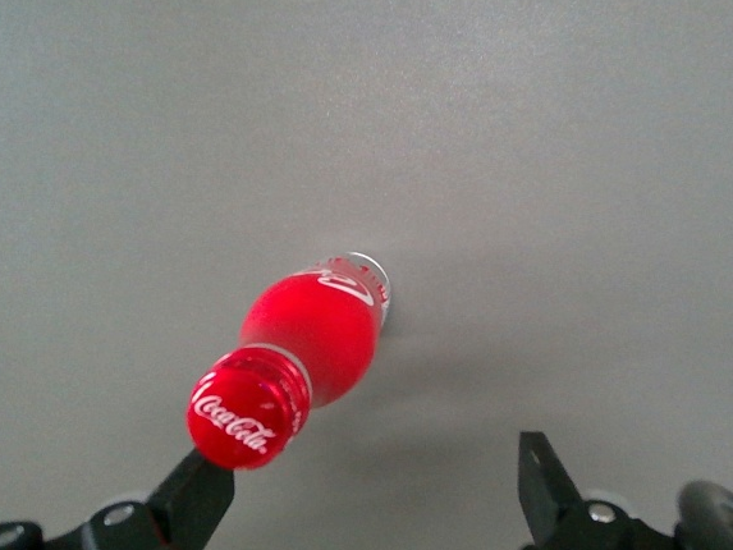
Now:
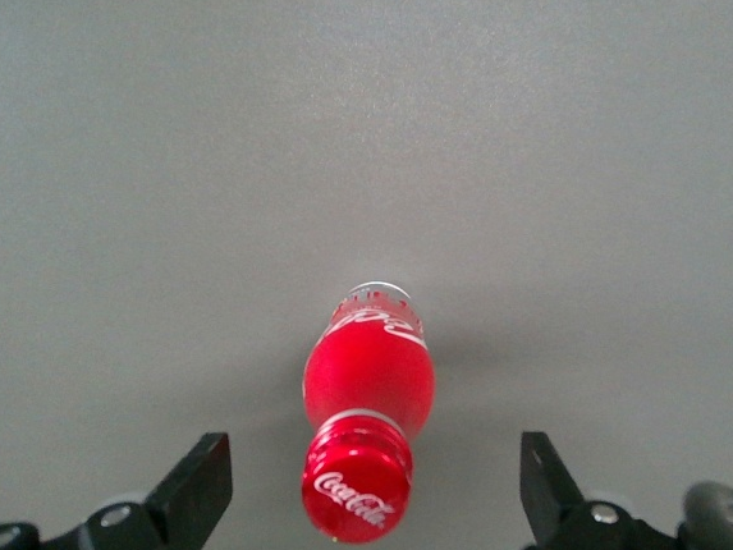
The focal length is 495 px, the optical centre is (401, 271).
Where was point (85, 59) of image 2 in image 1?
[62, 48]
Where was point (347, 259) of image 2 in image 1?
[318, 233]
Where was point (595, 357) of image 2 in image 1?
[574, 328]
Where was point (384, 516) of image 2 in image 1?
[265, 440]
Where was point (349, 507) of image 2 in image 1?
[229, 430]
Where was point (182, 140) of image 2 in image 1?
[155, 122]
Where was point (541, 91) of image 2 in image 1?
[507, 57]
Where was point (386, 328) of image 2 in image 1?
[321, 279]
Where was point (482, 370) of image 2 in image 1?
[458, 343]
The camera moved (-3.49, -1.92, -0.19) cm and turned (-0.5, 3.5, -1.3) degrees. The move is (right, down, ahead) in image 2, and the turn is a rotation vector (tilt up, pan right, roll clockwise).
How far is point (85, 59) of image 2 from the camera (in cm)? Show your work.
Match in image 1: (62, 48)
Lens distortion: small
Without the rotation = (62, 48) rotated by (0.5, -3.5, 1.3) degrees = (20, 24)
Shift in x = 20 - 85 = -65 px
Pixels from centre = 20 - 401 = -381 px
Depth = (focal length * move right - pixels from centre * move ahead) / shift = (495 * (-3.49) - (-381) * (-0.19)) / (-65) = (-1727.55 - 72.39) / (-65) = -1799.94 / (-65) = 27.7 cm
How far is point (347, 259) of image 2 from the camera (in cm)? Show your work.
Match in image 1: (318, 233)
Lens distortion: small
Without the rotation = (318, 233) rotated by (0.5, -3.5, 1.3) degrees = (287, 226)
Shift in x = 287 - 347 = -60 px
Pixels from centre = 287 - 401 = -114 px
Depth = (focal length * move right - pixels from centre * move ahead) / shift = (495 * (-3.49) - (-114) * (-0.19)) / (-60) = (-1727.55 - 21.66) / (-60) = -1749.21 / (-60) = 29.2 cm
